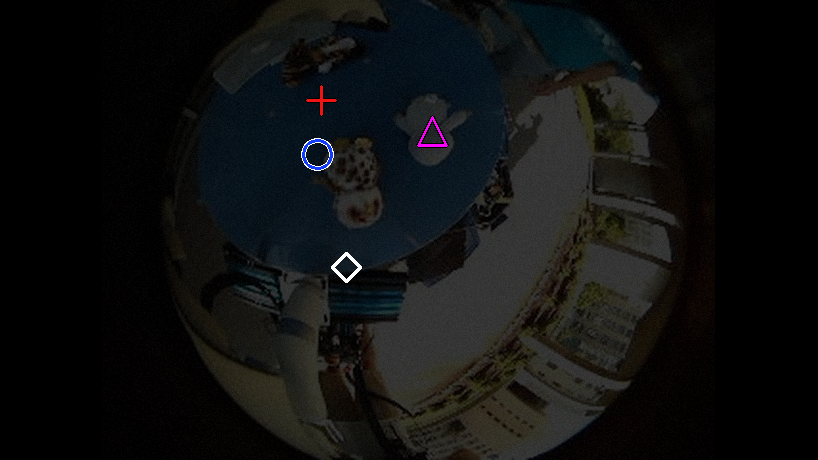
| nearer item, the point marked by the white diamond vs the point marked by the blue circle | the point marked by the blue circle |
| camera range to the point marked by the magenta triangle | 25 cm |
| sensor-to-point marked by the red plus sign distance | 21 cm |
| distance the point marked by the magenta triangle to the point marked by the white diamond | 34 cm |
